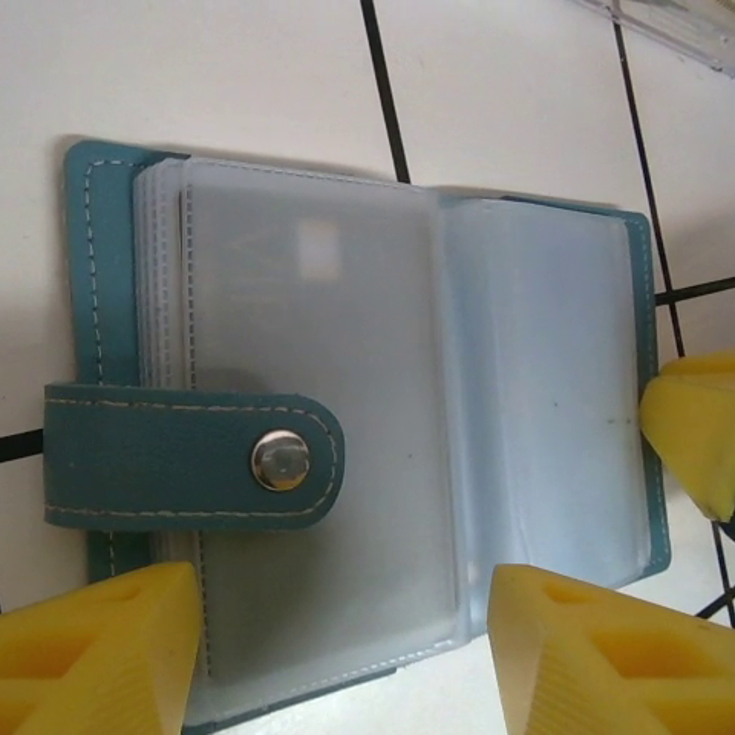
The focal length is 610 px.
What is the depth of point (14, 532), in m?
0.096
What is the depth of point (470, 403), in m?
0.130
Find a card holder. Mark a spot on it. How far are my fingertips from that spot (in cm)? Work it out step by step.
Where the fingertips would meet: pixel (344, 591), depth ≈ 9.4 cm
Card holder: pixel (472, 336), depth ≈ 13.1 cm
Ahead = object depth − fingertip depth = 13.1 − 9.4 = 3.7 cm
Right of the fingertips ≈ 2.8 cm
Down from the fingertips ≈ -4.2 cm
Total distance = √(ahead² + right² + down²) = √(3.7² + 2.8² + (-4.2)²) = 6.3 cm
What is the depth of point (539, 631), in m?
0.072
